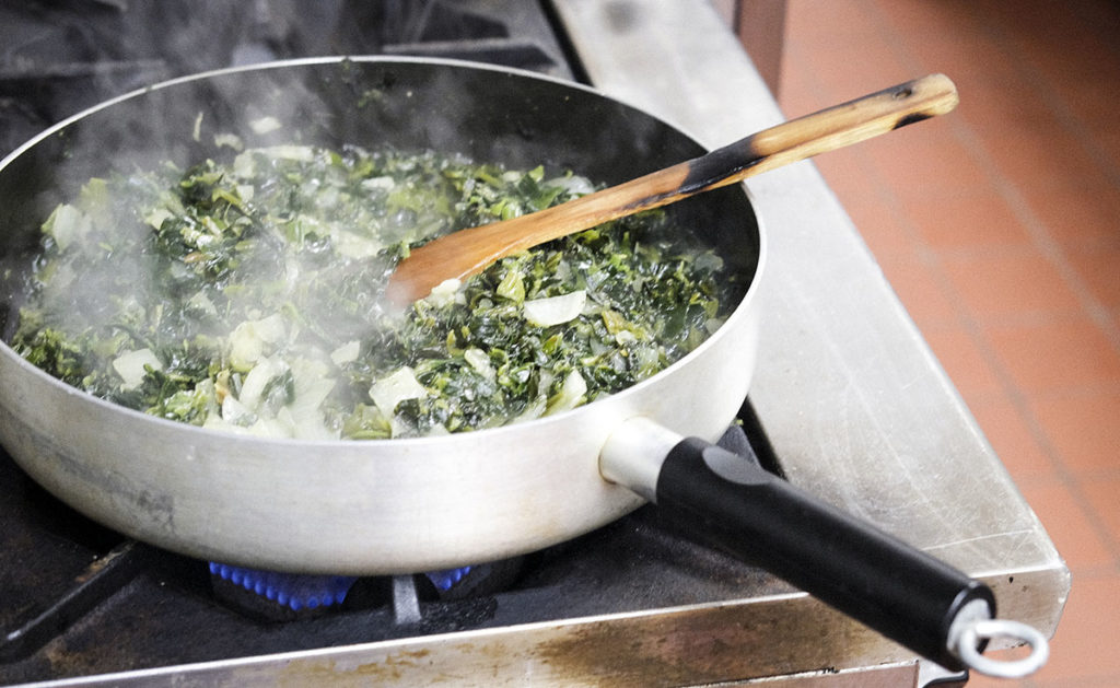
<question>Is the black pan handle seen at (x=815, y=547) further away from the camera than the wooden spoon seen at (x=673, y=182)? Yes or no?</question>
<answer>No</answer>
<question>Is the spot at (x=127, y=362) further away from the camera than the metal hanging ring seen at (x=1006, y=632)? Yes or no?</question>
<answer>Yes</answer>
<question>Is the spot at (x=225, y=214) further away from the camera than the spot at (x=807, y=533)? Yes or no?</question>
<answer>Yes</answer>
